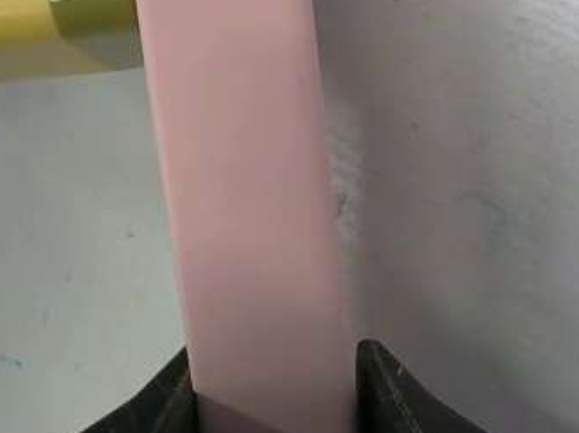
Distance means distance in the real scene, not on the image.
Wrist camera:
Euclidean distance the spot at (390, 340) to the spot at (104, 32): 3.7 inches.
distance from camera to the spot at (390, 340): 6.3 inches.
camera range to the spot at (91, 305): 9.0 inches.
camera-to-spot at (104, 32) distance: 4.3 inches.
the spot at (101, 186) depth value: 8.8 inches.
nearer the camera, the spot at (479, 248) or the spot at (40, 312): The spot at (479, 248).
